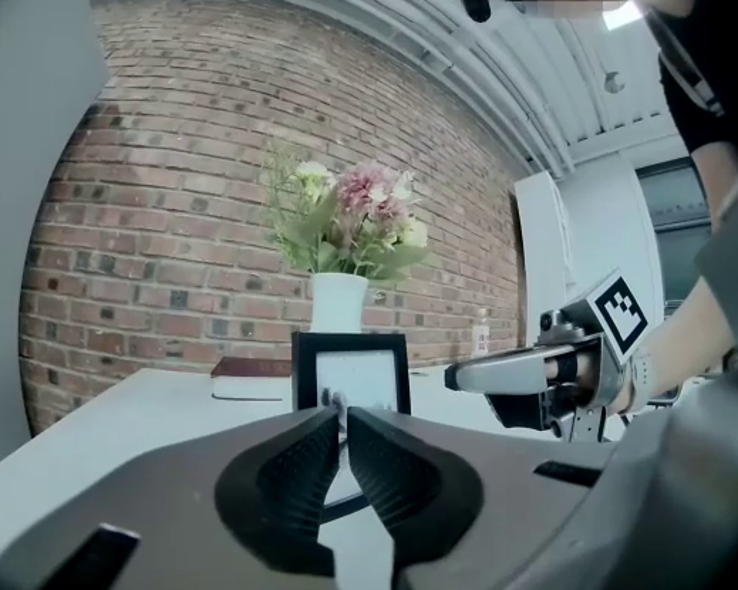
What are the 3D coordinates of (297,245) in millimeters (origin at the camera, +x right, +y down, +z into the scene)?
(-63, -45, 182)

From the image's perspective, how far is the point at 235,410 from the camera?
0.937 ft

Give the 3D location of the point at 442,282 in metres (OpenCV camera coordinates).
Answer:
(0.307, -0.052, 0.871)

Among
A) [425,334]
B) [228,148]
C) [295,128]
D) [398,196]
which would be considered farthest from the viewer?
[425,334]

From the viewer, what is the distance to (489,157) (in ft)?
4.298

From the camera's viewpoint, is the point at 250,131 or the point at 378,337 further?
the point at 250,131

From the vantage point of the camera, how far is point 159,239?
0.362m

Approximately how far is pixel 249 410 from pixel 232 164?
1.968 feet

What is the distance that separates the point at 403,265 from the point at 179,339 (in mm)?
516

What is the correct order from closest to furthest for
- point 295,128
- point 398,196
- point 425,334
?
point 398,196 → point 295,128 → point 425,334

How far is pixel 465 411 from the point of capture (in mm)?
377

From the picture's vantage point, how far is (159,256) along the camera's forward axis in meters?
0.363

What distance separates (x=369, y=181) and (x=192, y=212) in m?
0.513

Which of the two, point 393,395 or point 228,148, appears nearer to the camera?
point 393,395

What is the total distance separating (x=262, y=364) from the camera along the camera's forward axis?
1.397ft

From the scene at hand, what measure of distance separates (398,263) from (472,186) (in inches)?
46.84

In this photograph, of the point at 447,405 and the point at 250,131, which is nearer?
the point at 447,405

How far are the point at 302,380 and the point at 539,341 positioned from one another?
0.241 metres

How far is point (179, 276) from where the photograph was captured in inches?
15.36

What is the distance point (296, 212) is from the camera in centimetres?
17.2

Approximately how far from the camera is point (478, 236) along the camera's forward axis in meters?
1.063

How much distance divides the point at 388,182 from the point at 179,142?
650 mm

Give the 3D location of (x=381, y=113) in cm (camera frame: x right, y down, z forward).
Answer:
(7.2, -78.8, 76.2)
